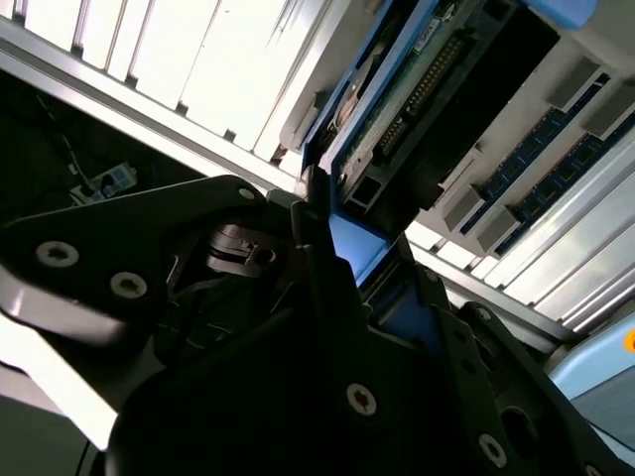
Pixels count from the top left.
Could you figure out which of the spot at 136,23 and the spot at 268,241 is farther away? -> the spot at 136,23
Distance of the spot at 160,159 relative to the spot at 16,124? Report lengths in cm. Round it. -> about 42 cm
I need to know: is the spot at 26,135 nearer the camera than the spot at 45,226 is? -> no
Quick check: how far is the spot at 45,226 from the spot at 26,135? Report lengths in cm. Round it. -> about 140 cm
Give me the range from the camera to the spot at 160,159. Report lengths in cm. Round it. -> about 119 cm
